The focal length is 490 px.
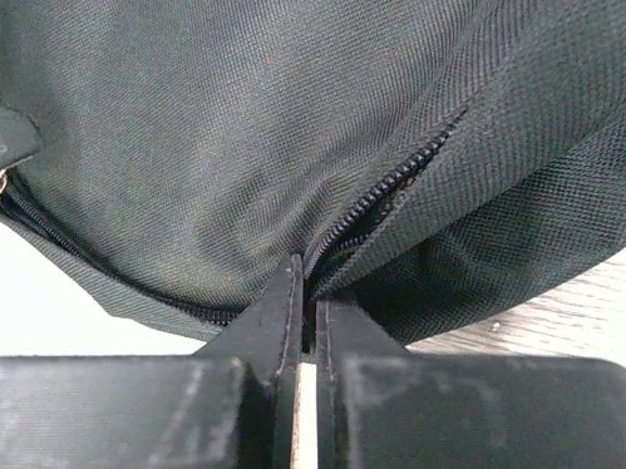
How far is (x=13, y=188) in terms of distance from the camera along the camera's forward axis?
0.640 feet

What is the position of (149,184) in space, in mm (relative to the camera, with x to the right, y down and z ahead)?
(-59, -18, 179)

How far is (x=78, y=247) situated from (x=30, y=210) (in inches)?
0.99

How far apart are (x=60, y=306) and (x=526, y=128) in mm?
205

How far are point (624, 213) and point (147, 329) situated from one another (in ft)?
0.549

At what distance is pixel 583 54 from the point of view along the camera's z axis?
94mm

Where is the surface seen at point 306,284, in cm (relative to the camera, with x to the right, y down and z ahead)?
(-0.2, 1.3, 12.9)

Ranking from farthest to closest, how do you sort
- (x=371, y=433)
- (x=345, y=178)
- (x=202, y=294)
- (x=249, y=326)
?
(x=202, y=294) → (x=345, y=178) → (x=249, y=326) → (x=371, y=433)

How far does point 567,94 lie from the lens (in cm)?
9.8

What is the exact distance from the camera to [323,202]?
0.151m

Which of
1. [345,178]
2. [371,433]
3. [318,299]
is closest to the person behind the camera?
[371,433]

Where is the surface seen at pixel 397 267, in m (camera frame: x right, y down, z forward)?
(0.023, 0.009, 0.133)

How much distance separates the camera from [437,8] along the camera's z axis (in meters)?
0.128

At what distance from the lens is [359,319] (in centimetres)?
10.0

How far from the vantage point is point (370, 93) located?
14.0 cm

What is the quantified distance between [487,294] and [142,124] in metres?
0.130

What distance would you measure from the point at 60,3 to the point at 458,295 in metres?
0.174

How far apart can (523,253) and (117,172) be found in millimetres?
143

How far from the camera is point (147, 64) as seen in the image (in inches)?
6.74

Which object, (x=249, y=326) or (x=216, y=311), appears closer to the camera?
(x=249, y=326)

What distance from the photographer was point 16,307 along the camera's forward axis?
236 mm

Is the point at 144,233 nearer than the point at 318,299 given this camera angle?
No

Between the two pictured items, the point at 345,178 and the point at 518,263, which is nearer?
the point at 518,263
